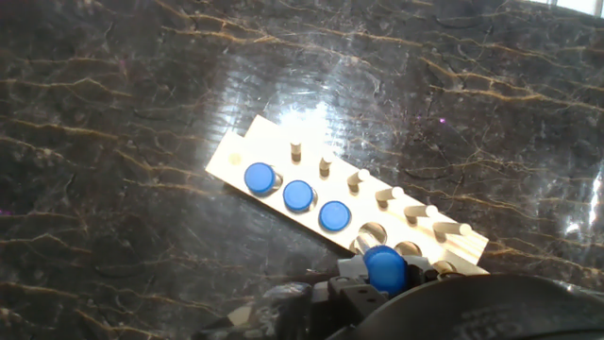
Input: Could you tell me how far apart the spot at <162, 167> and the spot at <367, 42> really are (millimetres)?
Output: Approximately 223 mm.
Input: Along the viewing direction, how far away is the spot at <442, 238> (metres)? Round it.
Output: Approximately 0.38 m.
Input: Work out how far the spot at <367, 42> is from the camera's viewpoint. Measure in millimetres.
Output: Approximately 404 mm.
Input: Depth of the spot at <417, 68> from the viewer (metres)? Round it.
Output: Approximately 0.40 m.
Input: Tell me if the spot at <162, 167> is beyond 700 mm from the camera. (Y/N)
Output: N.
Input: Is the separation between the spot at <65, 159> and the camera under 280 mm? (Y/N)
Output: N.
